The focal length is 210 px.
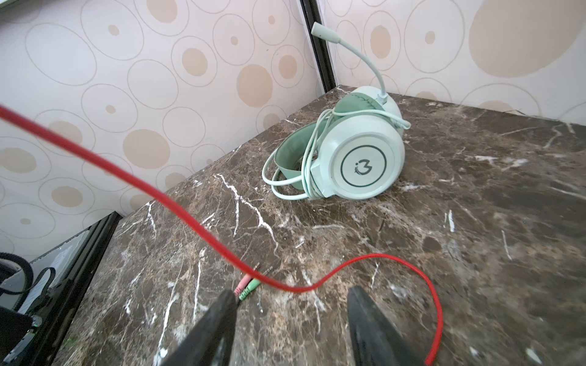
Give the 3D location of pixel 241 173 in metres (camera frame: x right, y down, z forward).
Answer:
(-0.115, -0.016, 0.459)

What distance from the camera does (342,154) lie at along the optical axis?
9.10 inches

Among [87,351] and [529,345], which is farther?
[87,351]

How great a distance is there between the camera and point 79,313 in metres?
0.33

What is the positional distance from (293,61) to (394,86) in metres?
0.30

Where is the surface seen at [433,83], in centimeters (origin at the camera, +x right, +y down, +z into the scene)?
(25.2, -16.5, 36.8)

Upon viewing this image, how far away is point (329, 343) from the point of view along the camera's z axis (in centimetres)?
17.8

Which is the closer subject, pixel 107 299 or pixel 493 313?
pixel 493 313

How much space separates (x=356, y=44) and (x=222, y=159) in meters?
0.43

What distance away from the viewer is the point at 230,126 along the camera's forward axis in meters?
0.61

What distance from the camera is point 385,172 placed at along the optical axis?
0.24 m

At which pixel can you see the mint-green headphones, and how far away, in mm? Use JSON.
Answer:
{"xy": [357, 151], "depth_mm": 228}

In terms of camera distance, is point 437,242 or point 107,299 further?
point 107,299

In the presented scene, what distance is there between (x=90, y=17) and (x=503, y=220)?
73.7 centimetres

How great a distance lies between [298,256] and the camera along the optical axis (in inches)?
9.84

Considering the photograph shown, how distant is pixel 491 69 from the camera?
0.938 ft

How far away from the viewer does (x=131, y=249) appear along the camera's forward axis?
0.41 m

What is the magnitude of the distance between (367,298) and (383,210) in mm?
185
